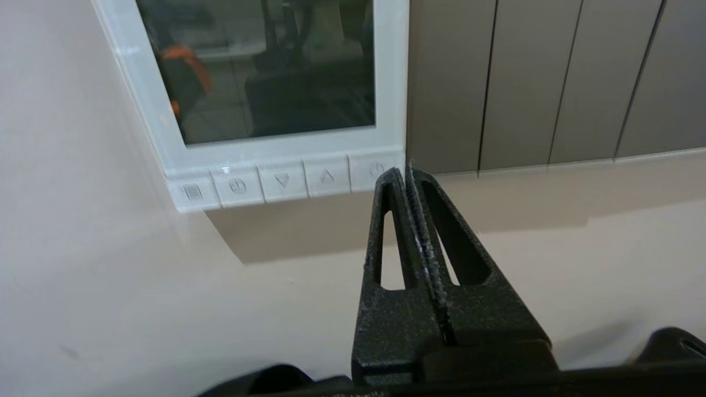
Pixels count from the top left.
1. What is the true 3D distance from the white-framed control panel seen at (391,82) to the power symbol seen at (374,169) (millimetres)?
30 millimetres
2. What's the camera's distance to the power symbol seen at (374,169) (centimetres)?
12.6 centimetres
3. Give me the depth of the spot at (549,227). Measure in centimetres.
17.8 centimetres
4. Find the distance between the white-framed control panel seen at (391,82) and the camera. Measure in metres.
0.111 metres
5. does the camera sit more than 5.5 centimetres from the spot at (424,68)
yes
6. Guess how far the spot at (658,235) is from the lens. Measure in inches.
7.6 inches
